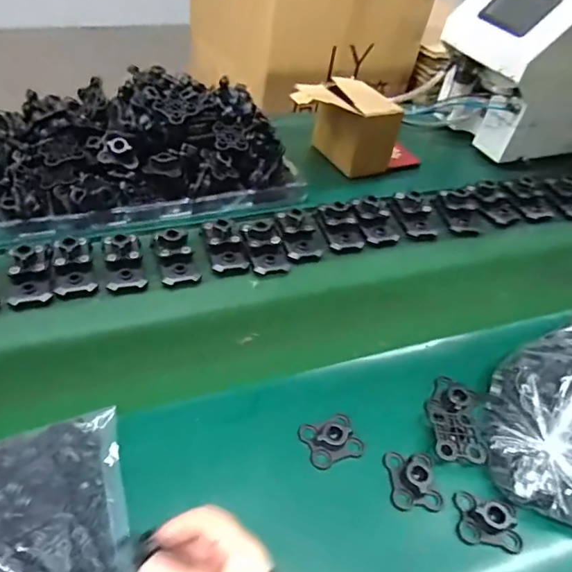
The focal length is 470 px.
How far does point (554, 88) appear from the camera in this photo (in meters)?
0.882

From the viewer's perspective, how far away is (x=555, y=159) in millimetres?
1041

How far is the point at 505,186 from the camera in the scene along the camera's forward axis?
87.5cm

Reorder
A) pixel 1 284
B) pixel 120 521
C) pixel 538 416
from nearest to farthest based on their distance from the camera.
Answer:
pixel 120 521 → pixel 538 416 → pixel 1 284

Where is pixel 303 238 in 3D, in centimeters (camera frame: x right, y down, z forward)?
(2.4, -7.0, 73.4)

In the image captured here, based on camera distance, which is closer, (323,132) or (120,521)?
(120,521)

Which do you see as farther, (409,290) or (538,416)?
(409,290)

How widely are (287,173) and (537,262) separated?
1.376 feet

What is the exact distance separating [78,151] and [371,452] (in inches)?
23.62

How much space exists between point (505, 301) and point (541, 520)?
0.319 m

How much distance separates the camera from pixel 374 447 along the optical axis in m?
0.533

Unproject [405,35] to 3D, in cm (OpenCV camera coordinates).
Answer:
(25.5, -53.9, 112.0)

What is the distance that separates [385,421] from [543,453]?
0.502 ft

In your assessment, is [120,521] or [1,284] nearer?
[120,521]

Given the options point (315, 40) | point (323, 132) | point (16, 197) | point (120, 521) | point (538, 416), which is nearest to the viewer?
point (120, 521)

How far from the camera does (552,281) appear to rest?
2.517 feet

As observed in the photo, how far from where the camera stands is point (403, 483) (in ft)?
1.539

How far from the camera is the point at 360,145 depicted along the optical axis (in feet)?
2.708

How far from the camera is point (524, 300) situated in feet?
2.372

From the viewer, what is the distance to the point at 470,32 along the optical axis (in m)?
0.911

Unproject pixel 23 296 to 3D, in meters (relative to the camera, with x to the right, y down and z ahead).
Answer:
(-0.328, 0.013, 0.561)

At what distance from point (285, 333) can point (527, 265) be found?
0.425 metres

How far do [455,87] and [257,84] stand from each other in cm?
39.1
